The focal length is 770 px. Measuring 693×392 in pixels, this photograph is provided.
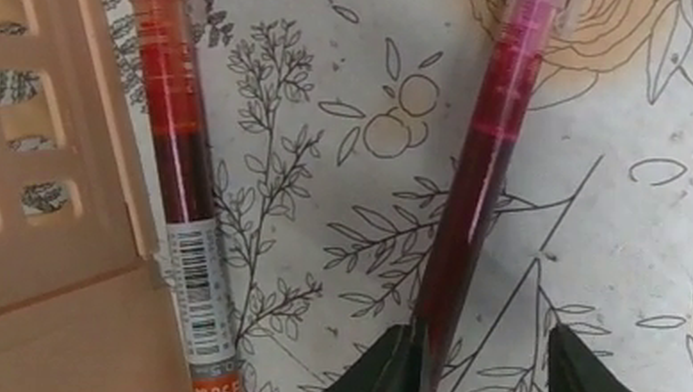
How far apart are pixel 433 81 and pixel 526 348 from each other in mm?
58

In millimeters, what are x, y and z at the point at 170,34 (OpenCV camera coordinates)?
(-33, -31, 162)

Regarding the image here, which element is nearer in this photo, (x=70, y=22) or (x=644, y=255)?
(x=644, y=255)

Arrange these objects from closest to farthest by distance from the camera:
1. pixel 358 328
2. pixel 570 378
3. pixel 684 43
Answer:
pixel 570 378 < pixel 684 43 < pixel 358 328

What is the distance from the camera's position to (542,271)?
15.1 cm

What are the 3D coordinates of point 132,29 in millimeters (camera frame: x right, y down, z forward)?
(-43, -34, 173)

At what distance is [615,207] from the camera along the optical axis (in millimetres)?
145

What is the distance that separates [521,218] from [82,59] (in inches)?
3.67

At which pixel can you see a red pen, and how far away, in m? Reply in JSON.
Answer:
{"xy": [492, 123], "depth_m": 0.144}

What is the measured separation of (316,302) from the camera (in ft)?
0.55

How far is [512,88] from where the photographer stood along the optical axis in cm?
14.3

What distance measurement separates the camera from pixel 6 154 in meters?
0.14

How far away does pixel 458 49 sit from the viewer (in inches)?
5.96

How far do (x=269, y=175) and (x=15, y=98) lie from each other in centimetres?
5.1

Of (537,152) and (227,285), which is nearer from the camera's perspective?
(537,152)

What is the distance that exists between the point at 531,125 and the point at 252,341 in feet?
0.25

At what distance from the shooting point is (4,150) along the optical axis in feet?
0.47

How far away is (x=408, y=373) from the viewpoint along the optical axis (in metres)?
0.12
